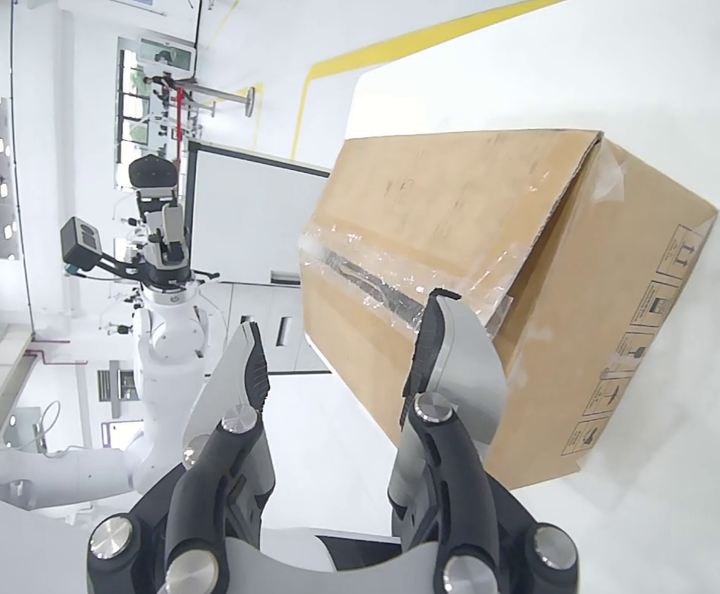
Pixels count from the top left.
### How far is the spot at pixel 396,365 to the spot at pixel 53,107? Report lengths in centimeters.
616.9

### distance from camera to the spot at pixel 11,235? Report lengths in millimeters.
4804

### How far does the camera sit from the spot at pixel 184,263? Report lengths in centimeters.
48.9

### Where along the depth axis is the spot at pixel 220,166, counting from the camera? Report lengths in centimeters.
93.4

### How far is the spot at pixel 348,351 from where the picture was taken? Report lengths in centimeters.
37.7

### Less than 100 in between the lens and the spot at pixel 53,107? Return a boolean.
false

